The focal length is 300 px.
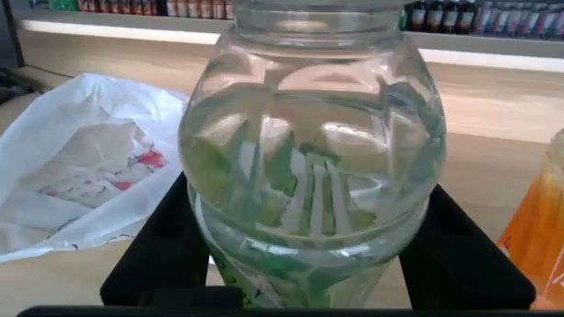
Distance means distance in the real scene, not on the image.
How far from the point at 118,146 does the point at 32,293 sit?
0.259 m

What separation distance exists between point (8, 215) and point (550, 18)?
2.077 metres

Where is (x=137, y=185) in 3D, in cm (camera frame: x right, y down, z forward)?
(-17.1, 3.2, 35.5)

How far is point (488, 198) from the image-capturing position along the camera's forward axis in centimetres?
43.4

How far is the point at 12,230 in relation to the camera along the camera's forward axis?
33.4 centimetres

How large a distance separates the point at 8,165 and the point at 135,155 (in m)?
0.155

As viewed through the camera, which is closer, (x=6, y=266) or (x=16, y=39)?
(x=6, y=266)

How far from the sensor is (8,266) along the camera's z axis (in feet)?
1.034

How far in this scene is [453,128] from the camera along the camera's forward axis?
23.01 inches

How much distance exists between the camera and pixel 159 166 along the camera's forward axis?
1.512 ft

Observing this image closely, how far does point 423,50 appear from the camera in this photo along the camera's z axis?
17.06 inches

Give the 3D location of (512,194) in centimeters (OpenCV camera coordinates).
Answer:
(33.8, 5.3, 44.4)

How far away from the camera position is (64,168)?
0.446 meters

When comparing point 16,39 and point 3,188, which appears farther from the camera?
point 16,39

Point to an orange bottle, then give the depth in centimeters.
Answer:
[542,235], 24.7 centimeters

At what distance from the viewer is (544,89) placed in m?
0.514

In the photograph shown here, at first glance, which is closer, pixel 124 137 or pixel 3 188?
pixel 3 188

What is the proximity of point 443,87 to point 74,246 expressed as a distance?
1.965 ft
